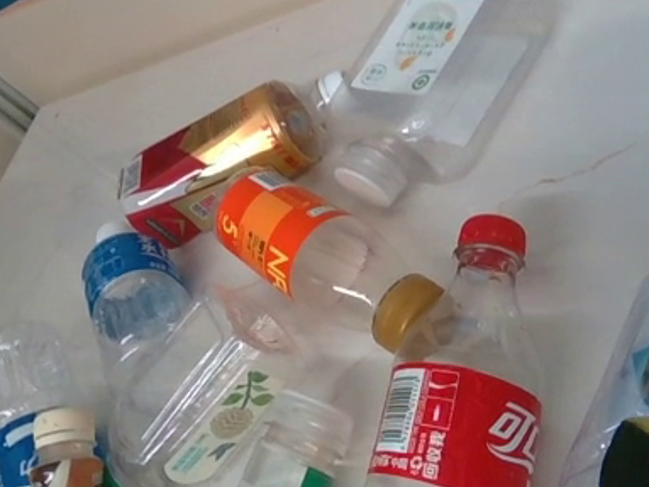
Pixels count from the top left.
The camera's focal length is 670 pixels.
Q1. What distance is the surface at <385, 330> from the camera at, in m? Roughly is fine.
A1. 0.32 meters

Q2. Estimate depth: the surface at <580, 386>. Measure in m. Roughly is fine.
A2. 0.30 meters

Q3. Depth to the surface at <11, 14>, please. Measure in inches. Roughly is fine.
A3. 27 inches

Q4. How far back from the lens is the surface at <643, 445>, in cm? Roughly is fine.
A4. 9 centimeters

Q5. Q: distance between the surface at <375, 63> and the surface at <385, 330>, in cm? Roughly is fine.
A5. 17 centimeters

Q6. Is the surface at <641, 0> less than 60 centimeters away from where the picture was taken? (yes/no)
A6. yes

